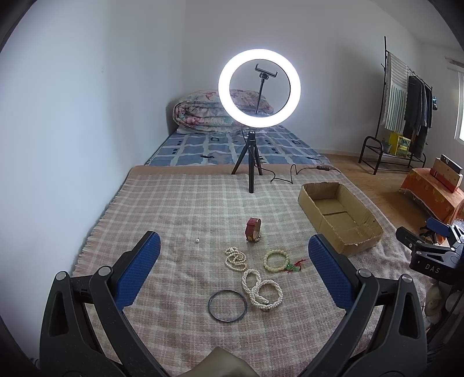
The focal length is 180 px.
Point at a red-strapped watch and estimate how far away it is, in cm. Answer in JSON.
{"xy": [253, 230], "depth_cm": 38.9}
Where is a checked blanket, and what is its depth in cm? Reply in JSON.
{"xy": [180, 209], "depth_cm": 50.6}
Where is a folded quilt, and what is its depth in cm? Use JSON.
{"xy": [203, 113], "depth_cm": 121.8}
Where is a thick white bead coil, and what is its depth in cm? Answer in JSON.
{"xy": [262, 289], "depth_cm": 30.3}
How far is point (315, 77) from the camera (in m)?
1.522
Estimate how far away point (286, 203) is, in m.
0.552
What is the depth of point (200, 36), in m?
1.261
